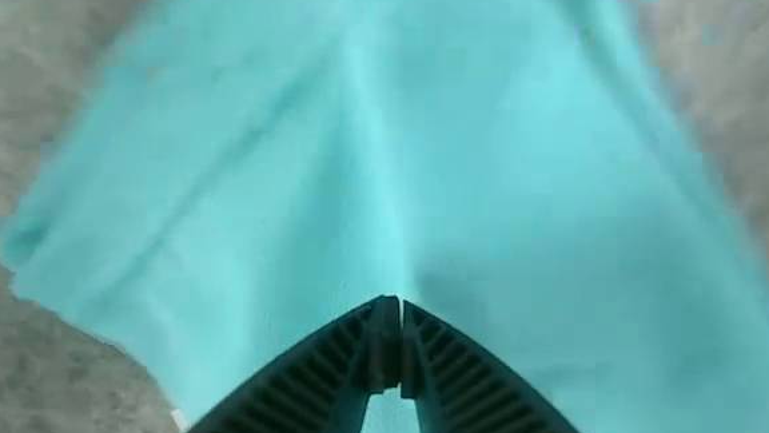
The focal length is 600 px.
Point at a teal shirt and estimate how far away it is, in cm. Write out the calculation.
Pixel: (439, 150)
Endpoints: (84, 107), (741, 225)
Apparent size = √((741 − 84)² + (225 − 107)²) = 668 px
True size ≈ 17.3 cm
Depth = focal length × true size ÷ apparent size = 600 × 17.3 ÷ 668 = 15.5 cm
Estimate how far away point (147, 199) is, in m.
0.155
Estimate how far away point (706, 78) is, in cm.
15.4
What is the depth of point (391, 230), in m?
0.160
